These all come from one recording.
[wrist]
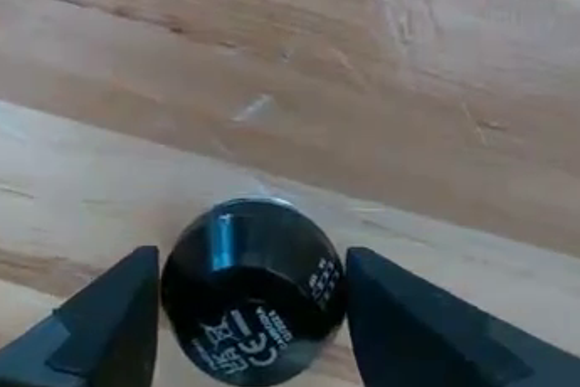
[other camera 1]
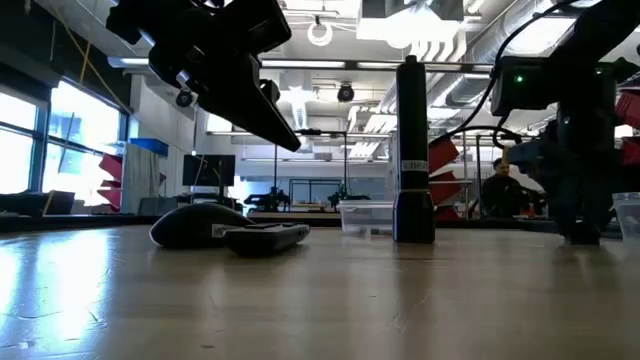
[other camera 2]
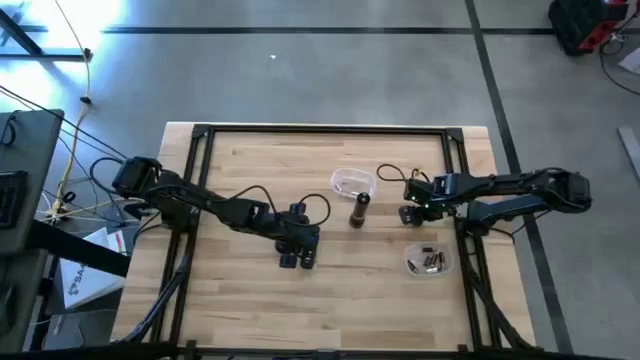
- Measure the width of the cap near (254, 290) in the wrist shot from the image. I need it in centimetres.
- 3.3 cm
